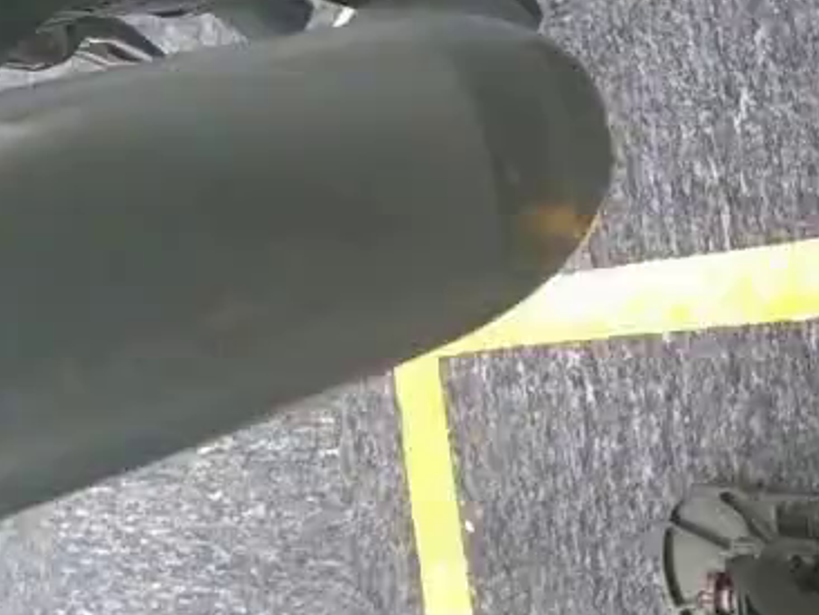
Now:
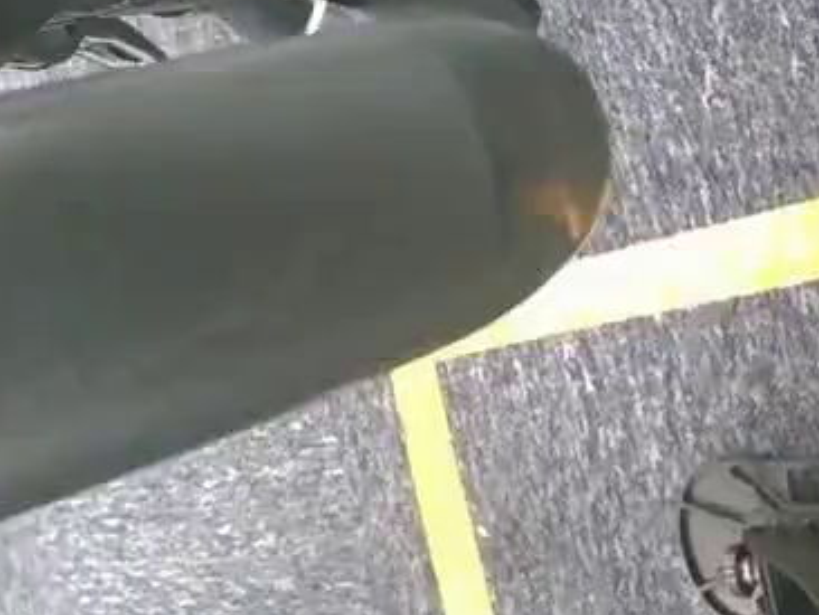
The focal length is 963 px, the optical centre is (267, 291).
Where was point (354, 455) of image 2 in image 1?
[350, 437]
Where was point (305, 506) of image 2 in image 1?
[297, 482]
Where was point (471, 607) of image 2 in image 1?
[450, 598]
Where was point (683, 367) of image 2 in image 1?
[685, 388]
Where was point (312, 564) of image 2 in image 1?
[298, 539]
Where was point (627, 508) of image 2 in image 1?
[614, 520]
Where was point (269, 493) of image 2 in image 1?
[263, 465]
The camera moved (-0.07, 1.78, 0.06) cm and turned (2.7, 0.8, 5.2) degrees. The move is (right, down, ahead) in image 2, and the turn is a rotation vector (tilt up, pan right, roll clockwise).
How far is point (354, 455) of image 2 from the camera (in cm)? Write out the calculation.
In image 1: (350, 437)
Lens distortion: small
Without the rotation = (350, 437) rotated by (-2.7, -0.8, -5.2) degrees = (352, 476)
Disparity in y = 476 - 455 = 21 px
Pixels from centre = 476 - 291 = 185 px
Depth = (focal length * move down - pixels from centre * move ahead) / disparity = (963 * 1.78 - 185 * 0.06) / 21 = (1714.14 - 11.1) / 21 = 1703.04 / 21 = 81.1 cm
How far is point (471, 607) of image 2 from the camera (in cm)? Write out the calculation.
In image 1: (450, 598)
Lens distortion: small
Without the rotation = (450, 598) rotated by (-2.7, -0.8, -5.2) degrees = (468, 630)
Disparity in y = 630 - 607 = 23 px
Pixels from centre = 630 - 291 = 339 px
Depth = (focal length * move down - pixels from centre * move ahead) / disparity = (963 * 1.78 - 339 * 0.06) / 23 = (1714.14 - 20.34) / 23 = 1693.8 / 23 = 73.6 cm
